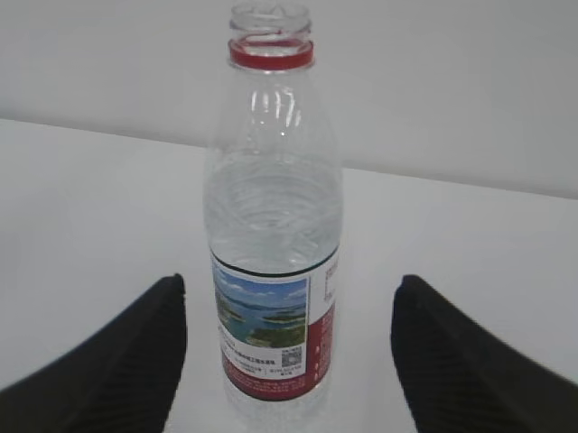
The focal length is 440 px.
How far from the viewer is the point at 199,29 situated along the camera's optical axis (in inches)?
18.43

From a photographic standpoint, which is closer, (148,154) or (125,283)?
(125,283)

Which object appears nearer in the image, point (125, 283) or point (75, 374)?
point (75, 374)

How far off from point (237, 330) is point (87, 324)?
165mm

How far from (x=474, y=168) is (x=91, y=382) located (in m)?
0.478

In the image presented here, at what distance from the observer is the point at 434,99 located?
45.1cm

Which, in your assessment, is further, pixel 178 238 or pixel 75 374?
pixel 178 238

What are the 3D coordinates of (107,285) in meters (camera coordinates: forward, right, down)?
(0.353, -0.146, 0.068)

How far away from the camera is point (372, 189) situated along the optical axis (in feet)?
1.553

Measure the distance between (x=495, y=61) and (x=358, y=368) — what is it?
30.7 centimetres

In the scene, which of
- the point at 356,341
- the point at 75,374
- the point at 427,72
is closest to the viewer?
the point at 75,374

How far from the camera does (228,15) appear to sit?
1.482ft

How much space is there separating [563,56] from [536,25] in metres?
0.039

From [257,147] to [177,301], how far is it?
8.2 centimetres

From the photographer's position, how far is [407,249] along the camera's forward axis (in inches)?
15.59

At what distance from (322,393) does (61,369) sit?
0.212 metres

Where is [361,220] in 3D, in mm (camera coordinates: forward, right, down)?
(430, 69, 20)

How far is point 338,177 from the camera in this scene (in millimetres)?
489

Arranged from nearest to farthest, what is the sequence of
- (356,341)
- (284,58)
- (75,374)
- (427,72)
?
(75,374)
(284,58)
(356,341)
(427,72)

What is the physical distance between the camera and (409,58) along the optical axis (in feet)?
1.419

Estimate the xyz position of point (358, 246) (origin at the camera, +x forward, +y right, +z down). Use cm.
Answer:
(39.7, 6.1, 4.2)

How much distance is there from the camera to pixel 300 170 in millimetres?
179

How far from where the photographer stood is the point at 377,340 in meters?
0.313
